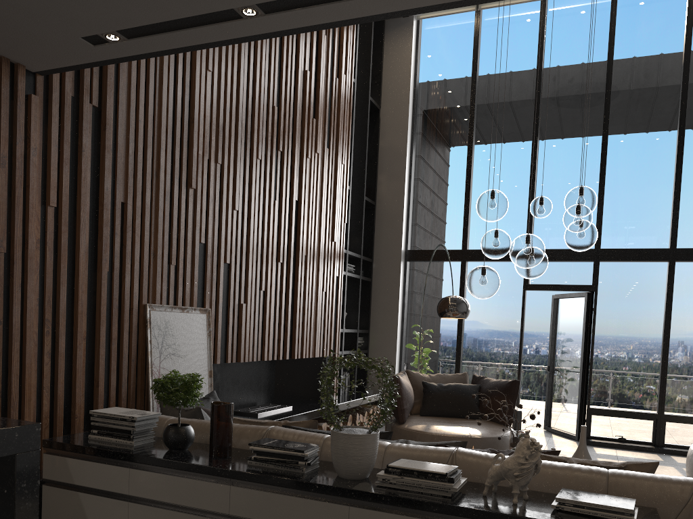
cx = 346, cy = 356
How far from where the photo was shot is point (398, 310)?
8.47 m

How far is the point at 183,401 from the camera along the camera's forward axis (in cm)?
292

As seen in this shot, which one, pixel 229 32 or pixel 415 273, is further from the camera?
pixel 415 273

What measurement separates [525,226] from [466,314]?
3039 mm

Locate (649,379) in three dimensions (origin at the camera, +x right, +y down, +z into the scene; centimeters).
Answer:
(383, 30, 749)

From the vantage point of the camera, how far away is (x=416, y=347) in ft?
28.4

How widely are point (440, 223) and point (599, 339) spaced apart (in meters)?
2.70

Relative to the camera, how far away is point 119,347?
3888mm

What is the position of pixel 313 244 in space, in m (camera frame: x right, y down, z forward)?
(-0.36, -1.19, 6.37)

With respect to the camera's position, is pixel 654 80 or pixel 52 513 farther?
pixel 654 80

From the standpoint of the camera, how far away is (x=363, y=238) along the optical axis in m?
8.60

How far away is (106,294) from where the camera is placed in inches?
146

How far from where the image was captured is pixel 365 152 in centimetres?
809

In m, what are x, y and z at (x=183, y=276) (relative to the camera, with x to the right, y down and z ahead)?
(-1.22, -0.59, 4.45)

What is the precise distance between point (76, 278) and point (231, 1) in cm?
187

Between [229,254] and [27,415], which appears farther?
[229,254]

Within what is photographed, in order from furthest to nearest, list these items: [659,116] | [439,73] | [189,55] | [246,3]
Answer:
[439,73], [659,116], [189,55], [246,3]

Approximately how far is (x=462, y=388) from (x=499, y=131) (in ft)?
12.6

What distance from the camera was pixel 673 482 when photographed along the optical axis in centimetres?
237

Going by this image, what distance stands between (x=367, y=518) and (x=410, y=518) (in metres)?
0.18

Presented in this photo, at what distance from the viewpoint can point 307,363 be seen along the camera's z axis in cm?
688

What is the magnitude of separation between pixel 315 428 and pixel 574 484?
4.65ft

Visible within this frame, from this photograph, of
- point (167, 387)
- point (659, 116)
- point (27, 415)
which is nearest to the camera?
point (167, 387)
